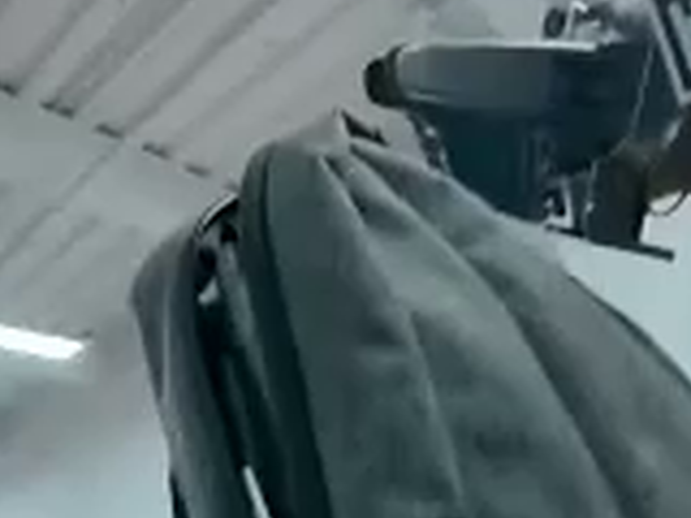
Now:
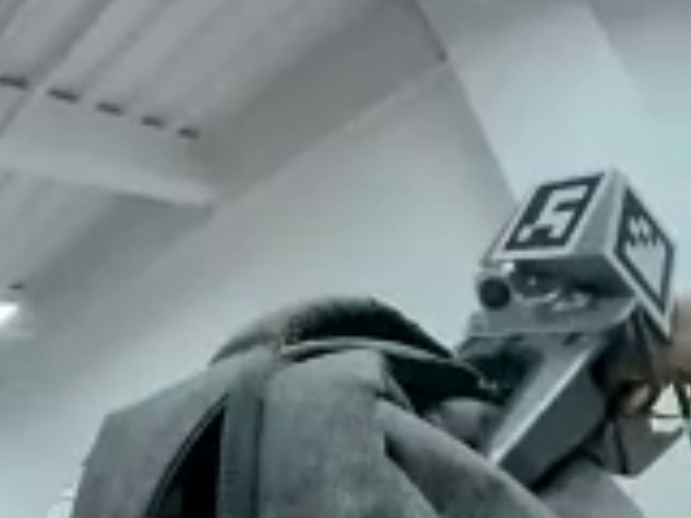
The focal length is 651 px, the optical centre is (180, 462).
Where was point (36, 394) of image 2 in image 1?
[85, 443]
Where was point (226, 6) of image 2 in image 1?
[318, 85]
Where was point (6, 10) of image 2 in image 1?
[113, 61]
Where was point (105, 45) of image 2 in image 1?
[199, 107]
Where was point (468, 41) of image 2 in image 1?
hidden
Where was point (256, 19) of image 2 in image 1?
[345, 101]
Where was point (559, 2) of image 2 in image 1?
hidden
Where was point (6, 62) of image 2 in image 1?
[106, 111]
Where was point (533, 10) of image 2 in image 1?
hidden
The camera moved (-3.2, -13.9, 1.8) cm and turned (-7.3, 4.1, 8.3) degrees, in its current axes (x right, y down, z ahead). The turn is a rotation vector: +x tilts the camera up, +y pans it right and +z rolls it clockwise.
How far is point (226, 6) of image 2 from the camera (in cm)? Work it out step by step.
In image 1: (318, 85)
Lens distortion: too large to triangulate
Depth ≈ 225.2 cm
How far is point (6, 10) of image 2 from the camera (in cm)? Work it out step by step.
In image 1: (113, 61)
Lens distortion: too large to triangulate
Depth ≈ 197.4 cm
